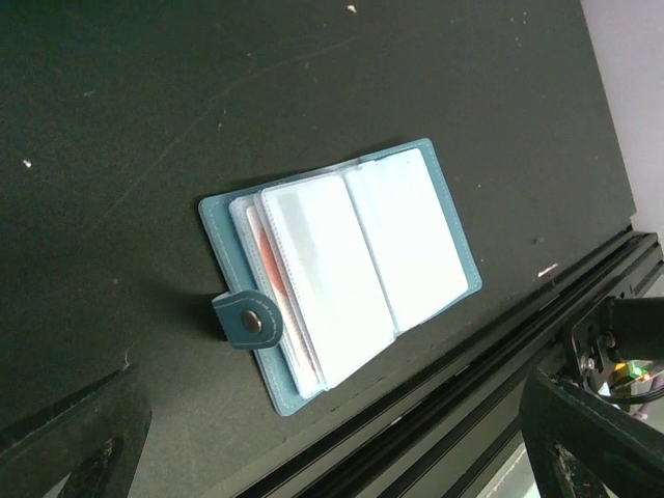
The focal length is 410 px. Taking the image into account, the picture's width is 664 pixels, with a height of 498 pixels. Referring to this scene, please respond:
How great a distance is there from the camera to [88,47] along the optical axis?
158 mm

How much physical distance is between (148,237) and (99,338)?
4.2cm

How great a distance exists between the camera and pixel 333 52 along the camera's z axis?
0.243m

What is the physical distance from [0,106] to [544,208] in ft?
1.341

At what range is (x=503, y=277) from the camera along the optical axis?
32.7cm

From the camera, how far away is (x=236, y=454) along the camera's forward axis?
170 millimetres

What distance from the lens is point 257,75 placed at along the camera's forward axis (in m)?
0.206

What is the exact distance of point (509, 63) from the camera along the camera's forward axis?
0.395 meters

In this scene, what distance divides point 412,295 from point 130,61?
178mm

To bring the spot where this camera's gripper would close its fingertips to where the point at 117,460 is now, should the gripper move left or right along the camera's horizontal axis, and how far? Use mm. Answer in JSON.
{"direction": "left", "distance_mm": 45}

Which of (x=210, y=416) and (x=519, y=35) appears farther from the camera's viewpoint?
(x=519, y=35)

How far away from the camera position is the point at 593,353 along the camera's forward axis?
0.384 m

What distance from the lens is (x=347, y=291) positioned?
202mm

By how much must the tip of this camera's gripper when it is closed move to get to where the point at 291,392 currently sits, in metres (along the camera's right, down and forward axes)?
(-0.020, 0.031, 0.090)

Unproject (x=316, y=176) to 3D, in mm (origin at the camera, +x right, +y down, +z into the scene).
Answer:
(-8, -37, 201)

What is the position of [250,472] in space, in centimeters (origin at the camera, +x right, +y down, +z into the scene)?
(-3.6, 9.5, 17.4)

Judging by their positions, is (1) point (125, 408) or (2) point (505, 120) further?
(2) point (505, 120)

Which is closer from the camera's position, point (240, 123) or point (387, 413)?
point (240, 123)

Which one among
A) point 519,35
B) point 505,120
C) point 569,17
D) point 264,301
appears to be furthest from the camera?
point 569,17

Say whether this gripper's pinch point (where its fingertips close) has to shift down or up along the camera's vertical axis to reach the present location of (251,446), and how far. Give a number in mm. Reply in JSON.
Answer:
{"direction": "down", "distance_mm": 50}

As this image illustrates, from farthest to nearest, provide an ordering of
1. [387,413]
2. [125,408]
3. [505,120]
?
1. [505,120]
2. [387,413]
3. [125,408]

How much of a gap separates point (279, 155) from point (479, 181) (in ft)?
0.615

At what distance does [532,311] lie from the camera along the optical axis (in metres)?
0.359

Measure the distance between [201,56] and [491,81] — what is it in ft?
0.908

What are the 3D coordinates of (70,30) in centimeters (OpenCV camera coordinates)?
(-10.1, -8.5, 15.4)

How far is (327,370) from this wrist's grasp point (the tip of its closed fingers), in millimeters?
92

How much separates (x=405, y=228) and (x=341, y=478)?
5.43 inches
